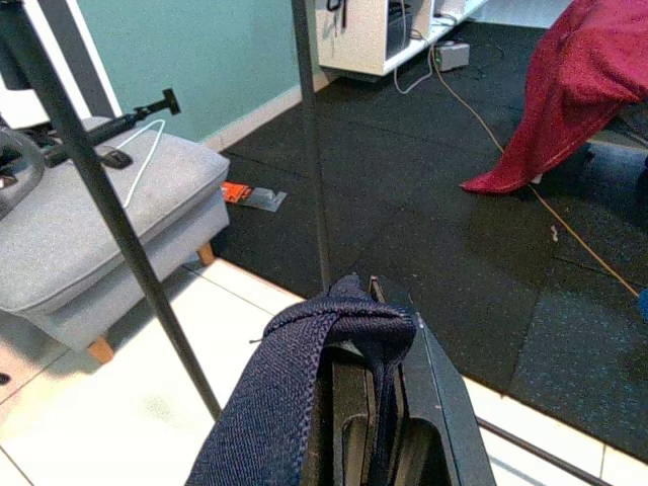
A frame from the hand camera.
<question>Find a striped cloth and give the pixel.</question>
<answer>Not in frame.</answer>
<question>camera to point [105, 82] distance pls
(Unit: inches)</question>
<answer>43.0 inches.</answer>
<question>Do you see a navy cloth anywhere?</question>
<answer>Yes.</answer>
